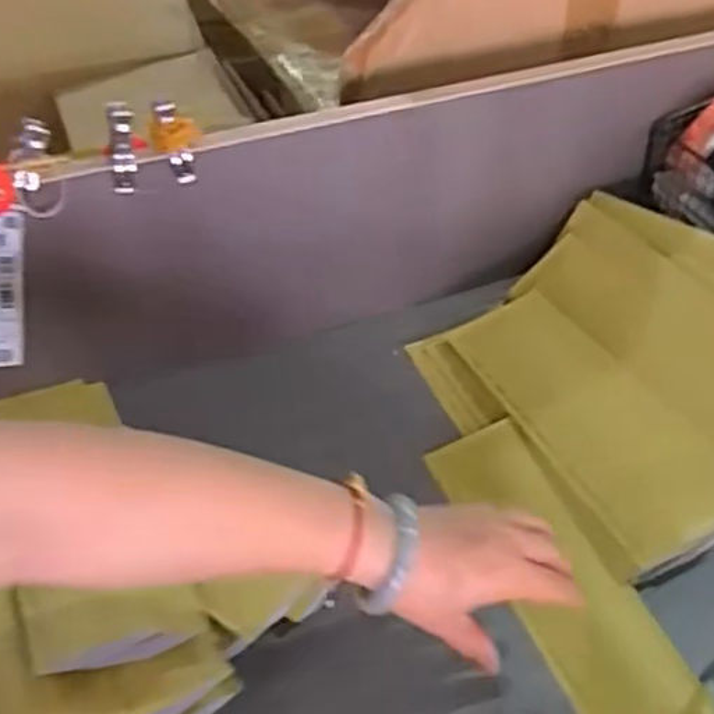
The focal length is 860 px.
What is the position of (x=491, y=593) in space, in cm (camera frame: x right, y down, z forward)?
(7.5, 13.2, 46.7)

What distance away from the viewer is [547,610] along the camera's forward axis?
58.4cm

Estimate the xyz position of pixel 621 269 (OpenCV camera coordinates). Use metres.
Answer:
(0.227, -0.073, 0.742)

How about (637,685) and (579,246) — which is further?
(579,246)

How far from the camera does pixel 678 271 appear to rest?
0.72 metres

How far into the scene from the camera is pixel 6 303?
2.077 ft

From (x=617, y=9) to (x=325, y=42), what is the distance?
295 millimetres

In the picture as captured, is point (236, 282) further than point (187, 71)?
No

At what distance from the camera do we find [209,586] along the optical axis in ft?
1.80

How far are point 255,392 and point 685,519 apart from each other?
368 mm

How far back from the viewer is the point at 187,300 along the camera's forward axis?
71.1 cm

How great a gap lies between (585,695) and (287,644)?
0.655 feet

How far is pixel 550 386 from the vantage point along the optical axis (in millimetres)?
693

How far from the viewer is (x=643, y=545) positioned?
0.59 metres

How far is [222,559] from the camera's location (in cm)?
42.5

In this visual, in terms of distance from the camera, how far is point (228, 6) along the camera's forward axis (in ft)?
3.31

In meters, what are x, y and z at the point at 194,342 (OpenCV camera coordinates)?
(-0.138, -0.011, 0.736)

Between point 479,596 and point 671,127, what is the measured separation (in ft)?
1.72

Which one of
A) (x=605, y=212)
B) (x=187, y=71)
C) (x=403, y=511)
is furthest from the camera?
(x=187, y=71)

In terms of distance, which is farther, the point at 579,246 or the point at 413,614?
the point at 579,246

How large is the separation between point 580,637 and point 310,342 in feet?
1.14

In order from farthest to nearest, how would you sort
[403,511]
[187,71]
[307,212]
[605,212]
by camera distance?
[187,71]
[605,212]
[307,212]
[403,511]

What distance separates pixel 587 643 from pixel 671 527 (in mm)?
104
